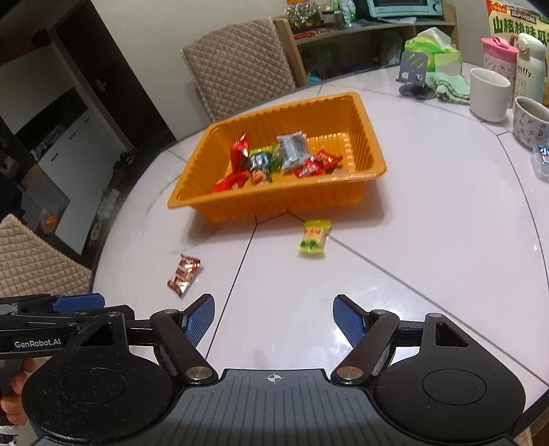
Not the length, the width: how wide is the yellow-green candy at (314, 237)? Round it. approx. 3 centimeters
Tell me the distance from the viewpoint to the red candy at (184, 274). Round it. approx. 32 centimeters
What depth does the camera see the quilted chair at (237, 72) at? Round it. approx. 98 centimeters
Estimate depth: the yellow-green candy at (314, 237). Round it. approx. 29 centimeters
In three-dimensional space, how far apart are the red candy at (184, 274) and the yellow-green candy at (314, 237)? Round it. approx. 17 centimeters
